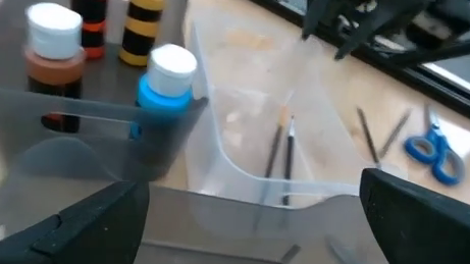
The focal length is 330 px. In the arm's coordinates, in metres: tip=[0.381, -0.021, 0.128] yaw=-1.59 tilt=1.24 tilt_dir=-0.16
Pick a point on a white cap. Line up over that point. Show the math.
White cap: at (53, 21)
Going straight down, the gripper lands: below the image
Error right in the image ≈ -0.106 m
Error up in the image ≈ 0.122 m
Image right, in the arm's axes = (cos(yaw), sin(yaw)) = (cos(-1.59), sin(-1.59)) = (-0.019, -1.000)
Image up, in the arm's axes = (-sin(yaw), cos(yaw)) = (1.000, -0.019)
Move = error right * image right + error up * image up = -0.106 * (-0.019, -1.000) + 0.122 * (1.000, -0.019) = (0.124, 0.104) m
Target = tip + move = (0.381, -0.021) + (0.124, 0.104) = (0.505, 0.083) m
Length of the move = sqrt(0.124^2 + 0.104^2) = 0.162 m
Lined up before moving (within 0.02 m)? 0.162 >= 0.02, so no
